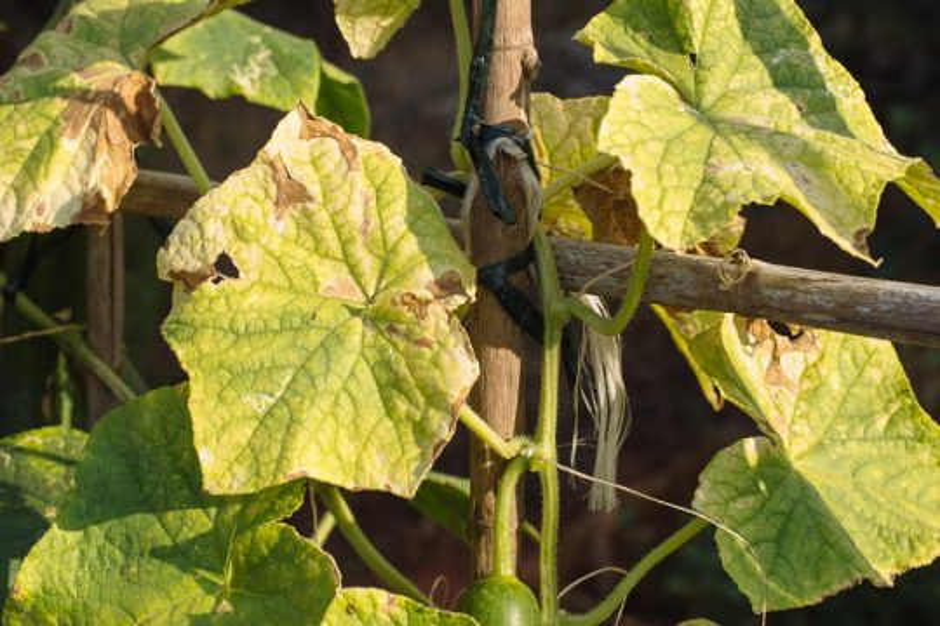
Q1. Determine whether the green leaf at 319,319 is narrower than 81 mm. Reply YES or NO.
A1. NO

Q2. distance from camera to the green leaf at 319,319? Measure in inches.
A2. 37.8 in

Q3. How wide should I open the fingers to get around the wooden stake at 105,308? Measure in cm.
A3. 2.2 cm

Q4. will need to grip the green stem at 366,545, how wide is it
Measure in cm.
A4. 0.9 cm

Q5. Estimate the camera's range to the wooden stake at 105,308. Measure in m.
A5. 1.384 m

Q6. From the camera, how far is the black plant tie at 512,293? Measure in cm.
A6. 103.2 cm

